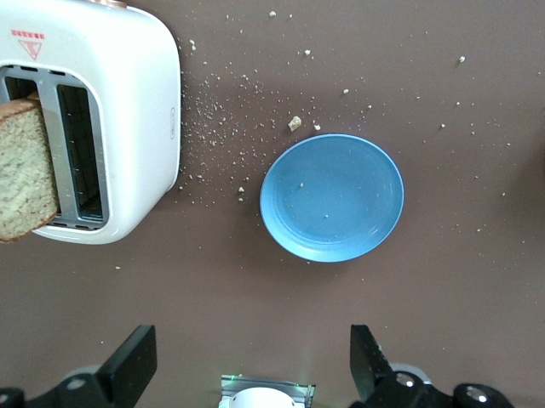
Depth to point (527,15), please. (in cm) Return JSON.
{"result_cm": 36.8}
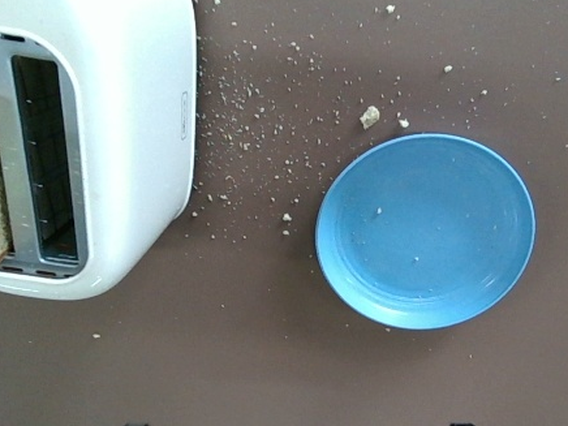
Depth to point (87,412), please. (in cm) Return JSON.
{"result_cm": 61.9}
